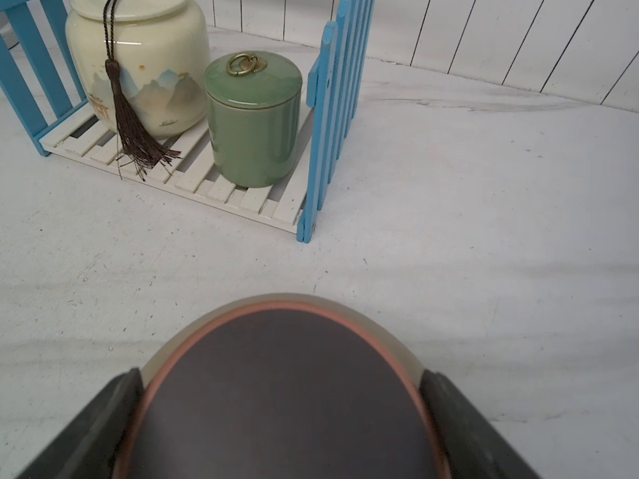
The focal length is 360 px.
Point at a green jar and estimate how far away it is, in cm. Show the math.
Position in the image: (253, 81)
Endpoints: (208, 119), (298, 119)
Apparent span = 298 - 208 = 90 px
True span ~ 7.4 cm
Depth = focal length * true span / apparent span = 360 * 7.4 / 90 = 29.6 cm
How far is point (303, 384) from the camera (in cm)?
8.3
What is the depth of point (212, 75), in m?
0.29
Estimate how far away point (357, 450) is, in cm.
7.5
